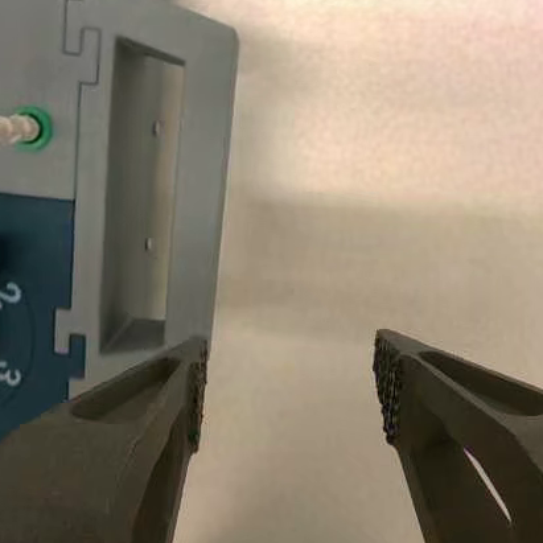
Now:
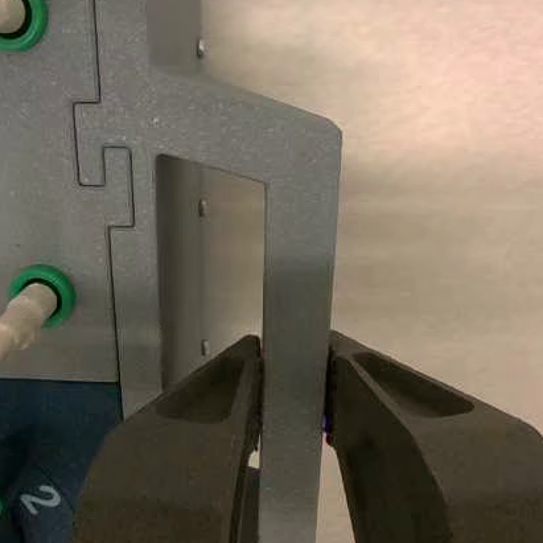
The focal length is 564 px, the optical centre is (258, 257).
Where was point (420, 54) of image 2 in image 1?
[417, 37]
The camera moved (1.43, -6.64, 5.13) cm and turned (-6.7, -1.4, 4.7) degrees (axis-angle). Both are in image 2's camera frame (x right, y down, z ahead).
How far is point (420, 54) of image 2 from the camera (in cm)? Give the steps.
In image 1: (417, 37)
Lens distortion: small
With the camera's turn undone = (417, 37) rotated by (6.7, 1.4, -4.7) degrees = (419, -59)
Shift in y = -59 − 54 = -113 px
Pixels from centre = -59 − 257 = -316 px
Depth = (focal length × move down − pixels from centre × move ahead) / shift = (564 × (-6.64) − (-316) × 5.13) / (-113) = (-3744.96 − (-1621.08)) / (-113) = -2123.88 / (-113) = 18.8 cm
